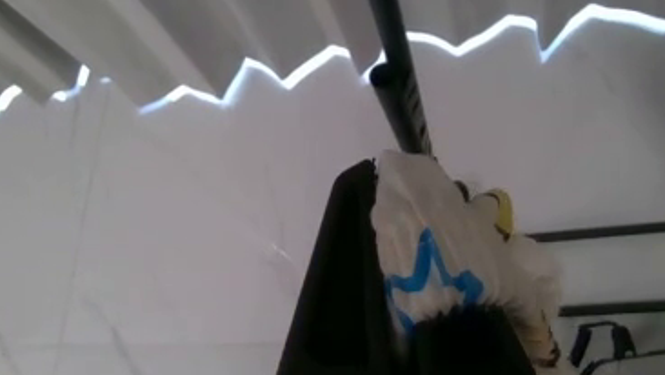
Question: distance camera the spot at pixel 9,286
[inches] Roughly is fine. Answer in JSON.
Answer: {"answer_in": 52}

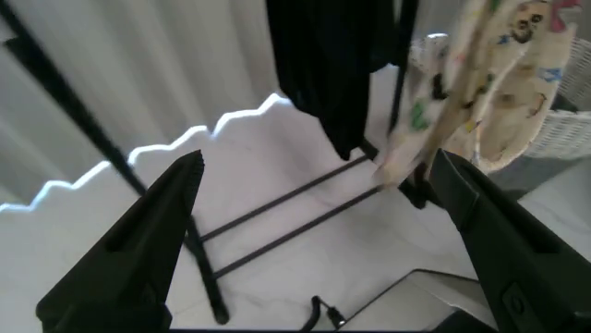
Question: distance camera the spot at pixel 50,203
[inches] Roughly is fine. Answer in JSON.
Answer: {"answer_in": 44}

